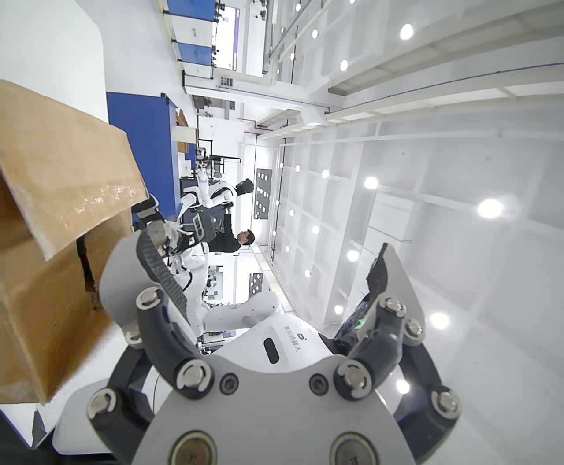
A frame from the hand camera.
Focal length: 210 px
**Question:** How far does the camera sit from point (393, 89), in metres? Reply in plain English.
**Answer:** The distance from the camera to point (393, 89) is 5.590 metres.

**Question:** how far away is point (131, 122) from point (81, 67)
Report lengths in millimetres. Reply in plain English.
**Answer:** The 3D distance between point (81, 67) and point (131, 122) comes to 545 millimetres.

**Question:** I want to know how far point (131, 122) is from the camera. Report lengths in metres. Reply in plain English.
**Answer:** Looking through the camera, point (131, 122) is about 0.955 metres away.

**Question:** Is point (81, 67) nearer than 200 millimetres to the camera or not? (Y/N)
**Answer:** N

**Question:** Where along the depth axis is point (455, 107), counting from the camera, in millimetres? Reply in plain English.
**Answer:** The range from the camera to point (455, 107) is 4512 millimetres.

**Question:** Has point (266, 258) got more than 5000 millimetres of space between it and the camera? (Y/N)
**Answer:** Y

